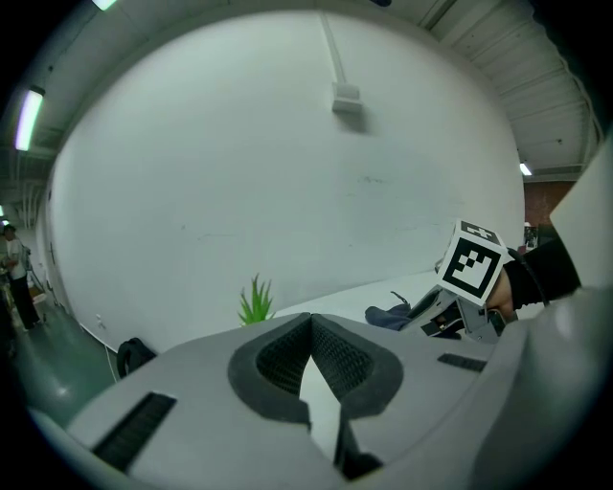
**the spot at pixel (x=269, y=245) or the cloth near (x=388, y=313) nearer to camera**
The cloth near (x=388, y=313)

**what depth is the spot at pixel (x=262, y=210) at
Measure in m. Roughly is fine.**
0.38 metres

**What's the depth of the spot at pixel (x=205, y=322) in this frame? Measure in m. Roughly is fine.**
0.41 metres

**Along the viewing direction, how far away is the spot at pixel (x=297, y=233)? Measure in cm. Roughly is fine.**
39 centimetres

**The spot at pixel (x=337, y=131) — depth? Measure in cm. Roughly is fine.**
35 centimetres

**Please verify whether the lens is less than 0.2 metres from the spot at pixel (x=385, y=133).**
No

